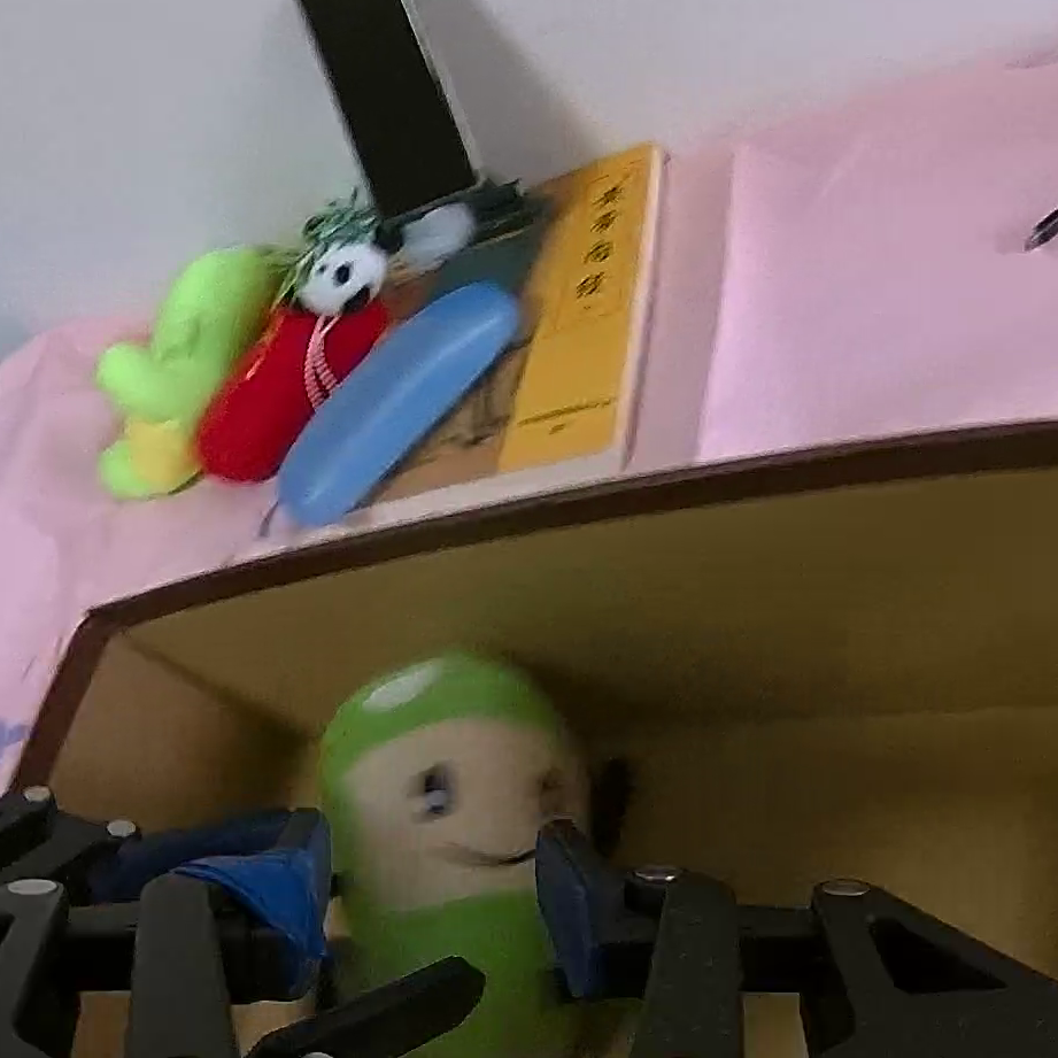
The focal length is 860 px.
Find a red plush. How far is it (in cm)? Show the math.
Position in the image: (306, 354)
Endpoints: (212, 474), (333, 317)
Apparent size = √((333 − 212)² + (474 − 317)²) = 198 px
True size ≈ 12.3 cm
Depth = focal length × true size ÷ apparent size = 860 × 12.3 ÷ 198 = 53.4 cm
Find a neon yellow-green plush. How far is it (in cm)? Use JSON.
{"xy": [165, 380], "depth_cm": 51.2}
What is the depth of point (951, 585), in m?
0.160
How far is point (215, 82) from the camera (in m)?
0.465
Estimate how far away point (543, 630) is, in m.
0.225
